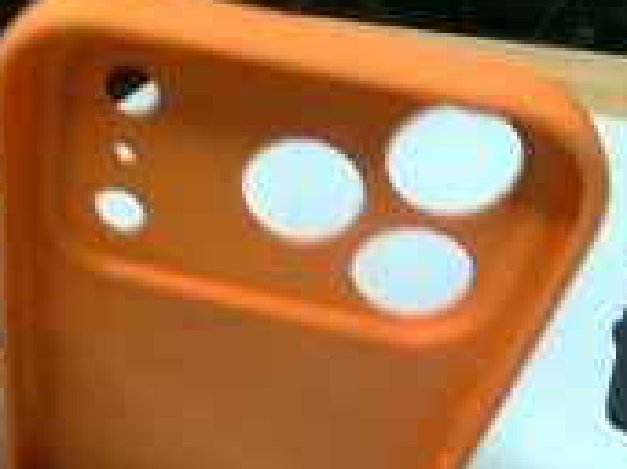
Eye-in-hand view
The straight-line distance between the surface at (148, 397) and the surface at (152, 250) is 1.2 inches.
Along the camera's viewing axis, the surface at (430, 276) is 14.5 inches out.
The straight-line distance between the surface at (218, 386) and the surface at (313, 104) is 2.1 inches.
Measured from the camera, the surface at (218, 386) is 5.2 inches away.
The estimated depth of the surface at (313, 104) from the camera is 4.1 inches.
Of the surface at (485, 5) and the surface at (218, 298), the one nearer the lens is the surface at (218, 298).
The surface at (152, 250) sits 4.7 inches from the camera.
